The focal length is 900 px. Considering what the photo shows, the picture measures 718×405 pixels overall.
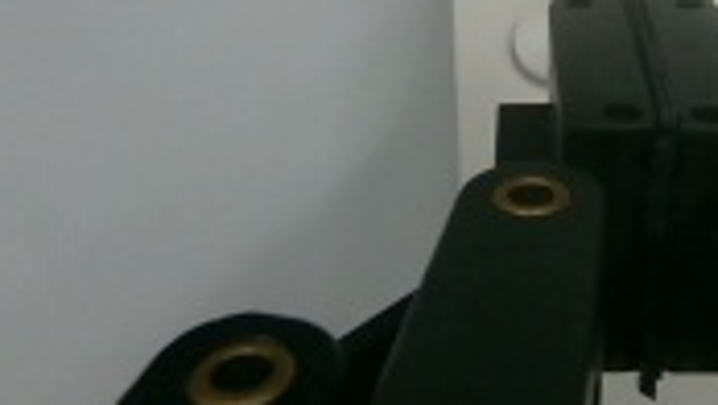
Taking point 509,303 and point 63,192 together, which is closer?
point 509,303

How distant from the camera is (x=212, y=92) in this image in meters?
0.183

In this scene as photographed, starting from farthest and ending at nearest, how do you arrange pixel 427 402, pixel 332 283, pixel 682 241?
pixel 332 283, pixel 682 241, pixel 427 402

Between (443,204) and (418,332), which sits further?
(443,204)

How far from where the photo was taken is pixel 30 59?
194 millimetres

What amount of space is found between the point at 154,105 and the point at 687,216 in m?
0.128

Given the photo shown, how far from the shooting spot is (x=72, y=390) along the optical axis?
0.561 ft

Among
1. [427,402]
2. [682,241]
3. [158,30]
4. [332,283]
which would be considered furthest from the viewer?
[158,30]

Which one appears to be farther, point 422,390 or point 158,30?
point 158,30

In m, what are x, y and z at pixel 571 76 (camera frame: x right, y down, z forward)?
(0.021, -0.013, 0.088)

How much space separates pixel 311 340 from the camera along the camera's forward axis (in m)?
0.067

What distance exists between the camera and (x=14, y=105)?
191 millimetres

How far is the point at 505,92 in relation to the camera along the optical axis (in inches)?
5.60

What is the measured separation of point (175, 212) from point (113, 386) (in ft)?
0.102

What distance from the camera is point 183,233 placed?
175 millimetres

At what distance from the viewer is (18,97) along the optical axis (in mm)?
191

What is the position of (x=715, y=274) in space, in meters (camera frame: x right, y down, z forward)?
(0.033, 0.007, 0.080)

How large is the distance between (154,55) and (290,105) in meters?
0.030

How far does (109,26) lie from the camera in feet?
0.632

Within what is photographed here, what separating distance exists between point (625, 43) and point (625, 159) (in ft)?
0.061

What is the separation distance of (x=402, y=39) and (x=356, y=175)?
29 millimetres

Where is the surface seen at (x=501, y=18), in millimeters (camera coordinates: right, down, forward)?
(24, -31, 147)

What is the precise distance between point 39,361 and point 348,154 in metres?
0.063
